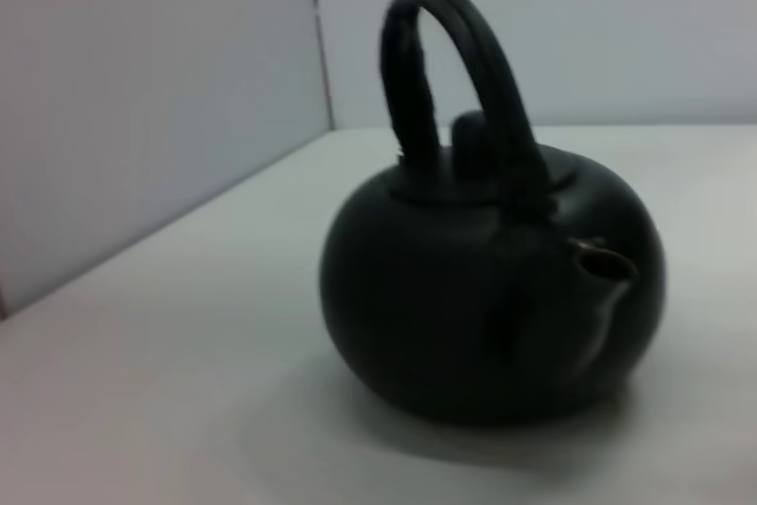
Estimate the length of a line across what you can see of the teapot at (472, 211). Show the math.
Physical size ≈ 11.6 cm
Edge pixels: (365, 183), (664, 262)
Size in pixels = √((664 - 365)² + (262 - 183)²) = 309 px
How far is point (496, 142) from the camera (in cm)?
27.4
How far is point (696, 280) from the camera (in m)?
0.416
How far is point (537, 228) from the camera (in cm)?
27.6
